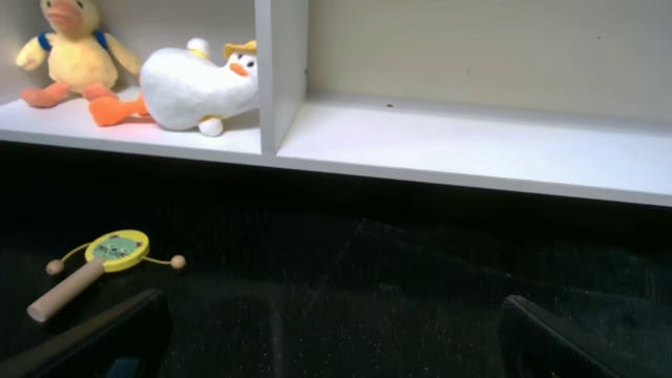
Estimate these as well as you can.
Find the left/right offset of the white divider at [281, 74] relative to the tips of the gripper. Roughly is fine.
52 mm left.

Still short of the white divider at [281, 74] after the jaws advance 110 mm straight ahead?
Yes.

